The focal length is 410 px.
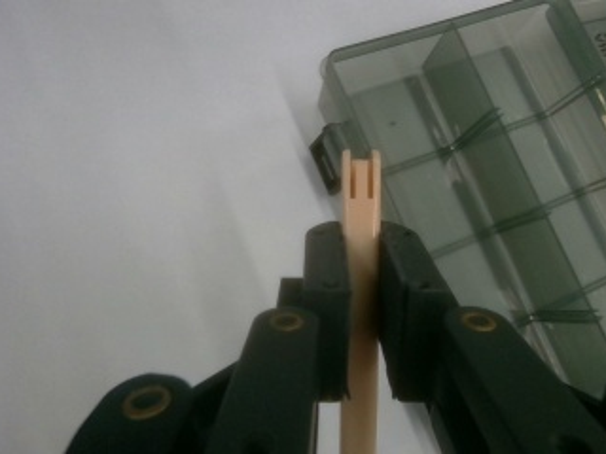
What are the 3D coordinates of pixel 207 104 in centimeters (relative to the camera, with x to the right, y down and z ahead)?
(-4.8, -6.1, 20.8)

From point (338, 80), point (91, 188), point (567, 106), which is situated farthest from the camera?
point (567, 106)

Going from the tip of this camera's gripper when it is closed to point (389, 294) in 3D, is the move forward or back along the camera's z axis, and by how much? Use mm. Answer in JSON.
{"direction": "back", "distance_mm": 32}

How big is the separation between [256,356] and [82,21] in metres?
0.219

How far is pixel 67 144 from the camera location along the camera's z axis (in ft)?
0.646

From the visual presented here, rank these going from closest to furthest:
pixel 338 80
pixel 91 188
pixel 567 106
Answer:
pixel 338 80 → pixel 91 188 → pixel 567 106

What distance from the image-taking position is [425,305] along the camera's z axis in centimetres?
7.1

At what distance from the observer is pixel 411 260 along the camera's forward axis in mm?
79

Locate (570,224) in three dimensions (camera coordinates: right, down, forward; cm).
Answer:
(14.5, -0.2, 21.6)

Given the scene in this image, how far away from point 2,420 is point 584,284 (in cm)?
27.9

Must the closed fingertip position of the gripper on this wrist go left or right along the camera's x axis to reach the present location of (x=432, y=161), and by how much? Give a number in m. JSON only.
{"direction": "right", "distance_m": 0.055}

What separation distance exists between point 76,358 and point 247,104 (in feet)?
0.462

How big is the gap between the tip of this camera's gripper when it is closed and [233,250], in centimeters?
9.6

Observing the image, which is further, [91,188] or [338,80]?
[91,188]

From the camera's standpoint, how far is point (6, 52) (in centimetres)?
20.2

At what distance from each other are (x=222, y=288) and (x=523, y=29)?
209 mm

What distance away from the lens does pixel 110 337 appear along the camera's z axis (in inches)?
7.21

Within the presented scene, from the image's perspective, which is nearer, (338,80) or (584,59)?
(338,80)

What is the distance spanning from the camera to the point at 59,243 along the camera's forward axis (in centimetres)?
18.8

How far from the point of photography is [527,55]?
0.231 metres

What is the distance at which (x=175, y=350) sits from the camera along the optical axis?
0.185 m

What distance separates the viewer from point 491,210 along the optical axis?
0.687 feet

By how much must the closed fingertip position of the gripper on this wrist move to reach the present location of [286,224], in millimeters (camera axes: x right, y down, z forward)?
(-21, -8, 89)

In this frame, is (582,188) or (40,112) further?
(582,188)

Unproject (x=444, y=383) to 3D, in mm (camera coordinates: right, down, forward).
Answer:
(24, 27, 69)

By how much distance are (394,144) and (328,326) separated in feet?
0.525
